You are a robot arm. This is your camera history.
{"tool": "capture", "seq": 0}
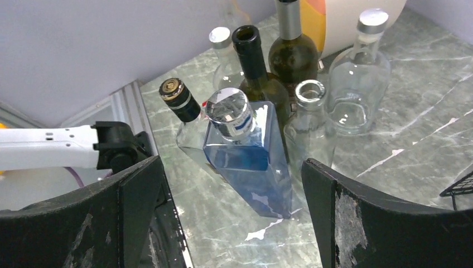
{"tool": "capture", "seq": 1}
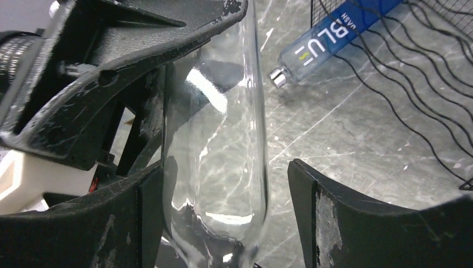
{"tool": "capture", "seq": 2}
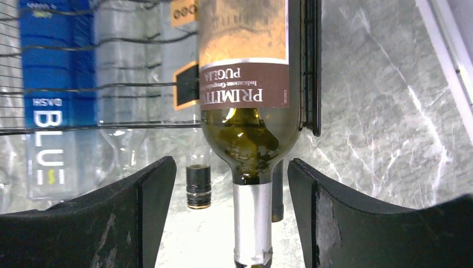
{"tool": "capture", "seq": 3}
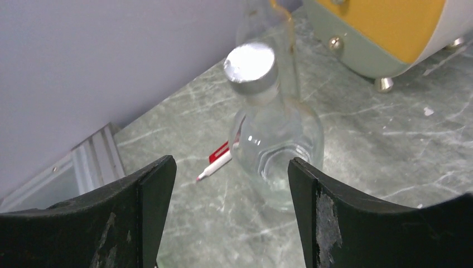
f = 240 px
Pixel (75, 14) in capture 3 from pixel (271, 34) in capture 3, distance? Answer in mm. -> 306 millimetres
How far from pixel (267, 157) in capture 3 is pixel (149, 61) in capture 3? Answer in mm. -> 339 millimetres
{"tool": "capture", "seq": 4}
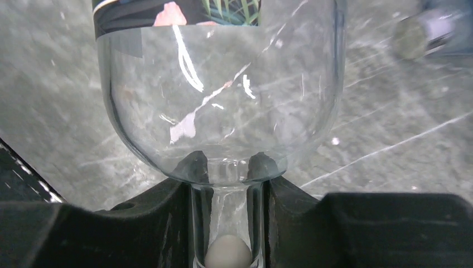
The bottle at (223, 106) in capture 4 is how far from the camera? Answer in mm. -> 95 millimetres
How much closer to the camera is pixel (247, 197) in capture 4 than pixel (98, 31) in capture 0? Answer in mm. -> 455 millimetres
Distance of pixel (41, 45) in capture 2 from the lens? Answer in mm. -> 292 millimetres
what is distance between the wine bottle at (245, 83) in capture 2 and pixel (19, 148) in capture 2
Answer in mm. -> 458 millimetres
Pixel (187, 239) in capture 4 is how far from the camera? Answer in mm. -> 100 millimetres
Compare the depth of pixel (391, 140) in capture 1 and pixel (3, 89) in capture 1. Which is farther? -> Pixel (391, 140) in capture 1
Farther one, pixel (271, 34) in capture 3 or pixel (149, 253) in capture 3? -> Pixel (271, 34) in capture 3
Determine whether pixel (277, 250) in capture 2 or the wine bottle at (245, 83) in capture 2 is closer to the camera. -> The wine bottle at (245, 83) in capture 2
